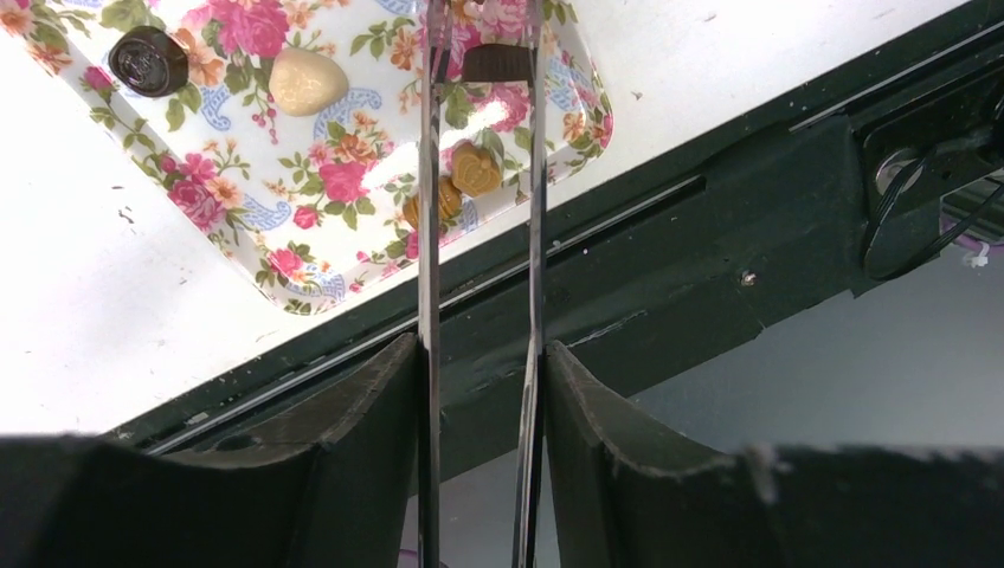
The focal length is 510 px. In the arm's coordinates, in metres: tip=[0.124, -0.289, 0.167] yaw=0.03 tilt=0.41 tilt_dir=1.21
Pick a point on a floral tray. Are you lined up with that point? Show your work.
Floral tray: at (290, 186)
Where the gripper would land: (448, 193)
Error right in the picture ≈ -0.083 m
Error up in the picture ≈ 0.003 m
Picture right, in the arm's axes = (cos(yaw), sin(yaw)) = (cos(0.03), sin(0.03)) = (1.000, 0.030)
Picture up, in the arm's axes = (-sin(yaw), cos(yaw)) = (-0.030, 1.000)
Move = error right · picture right + error up · picture up = -0.083 · (1.000, 0.030) + 0.003 · (-0.030, 1.000) = (-0.083, 0.001) m
New position = tip + move = (0.124, -0.289) + (-0.083, 0.001) = (0.041, -0.288) m
Length of the move = √((-0.083)² + 0.001²) = 0.083 m
Lined up (within 0.02 m)? 0.083 ≥ 0.02, so no
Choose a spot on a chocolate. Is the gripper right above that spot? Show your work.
Chocolate: at (148, 59)
Where the gripper would land: (448, 193)
Error right in the picture ≈ -0.129 m
Error up in the picture ≈ 0.068 m
Picture right, in the arm's axes = (cos(yaw), sin(yaw)) = (cos(0.03), sin(0.03)) = (1.000, 0.030)
Picture up, in the arm's axes = (-sin(yaw), cos(yaw)) = (-0.030, 1.000)
Move = error right · picture right + error up · picture up = -0.129 · (1.000, 0.030) + 0.068 · (-0.030, 1.000) = (-0.131, 0.064) m
New position = tip + move = (0.124, -0.289) + (-0.131, 0.064) = (-0.007, -0.225) m
Length of the move = √((-0.131)² + 0.064²) = 0.146 m
Lined up (within 0.02 m)? 0.146 ≥ 0.02, so no
